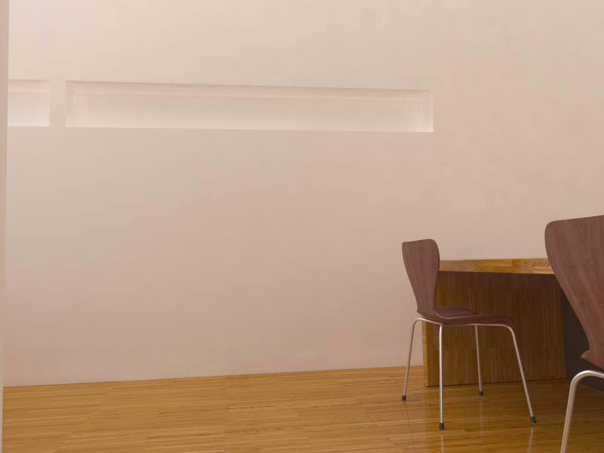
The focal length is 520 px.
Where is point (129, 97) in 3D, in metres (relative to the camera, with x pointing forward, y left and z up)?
(3.14, 1.04, 0.78)

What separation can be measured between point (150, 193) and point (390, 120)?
1.57 metres

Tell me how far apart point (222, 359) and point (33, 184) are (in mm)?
1393

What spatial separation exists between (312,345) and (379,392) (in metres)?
0.62

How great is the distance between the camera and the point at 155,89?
3.06 meters

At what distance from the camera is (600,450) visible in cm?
165

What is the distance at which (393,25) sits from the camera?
10.4 ft

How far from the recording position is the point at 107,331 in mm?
2819

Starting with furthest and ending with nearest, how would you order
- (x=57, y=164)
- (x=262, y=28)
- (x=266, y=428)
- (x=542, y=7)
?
(x=542, y=7) > (x=262, y=28) > (x=57, y=164) > (x=266, y=428)

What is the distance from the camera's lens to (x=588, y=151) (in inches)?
130

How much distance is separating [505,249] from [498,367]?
34.0 inches

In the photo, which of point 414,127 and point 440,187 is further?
point 414,127

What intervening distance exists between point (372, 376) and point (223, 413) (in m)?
0.95

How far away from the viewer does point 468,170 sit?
3.18m

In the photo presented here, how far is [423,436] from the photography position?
181 cm

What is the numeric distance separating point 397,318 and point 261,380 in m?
0.87

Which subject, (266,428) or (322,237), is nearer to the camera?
(266,428)

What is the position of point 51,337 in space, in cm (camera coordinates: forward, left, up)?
(278, 133, -59)

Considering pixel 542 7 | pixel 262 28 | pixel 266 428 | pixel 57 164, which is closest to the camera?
pixel 266 428

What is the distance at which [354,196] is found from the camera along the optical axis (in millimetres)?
3066

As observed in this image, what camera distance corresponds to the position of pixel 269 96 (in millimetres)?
3235

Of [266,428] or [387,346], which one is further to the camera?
[387,346]

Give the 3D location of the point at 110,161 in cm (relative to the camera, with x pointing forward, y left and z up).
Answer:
(288, 106, 36)
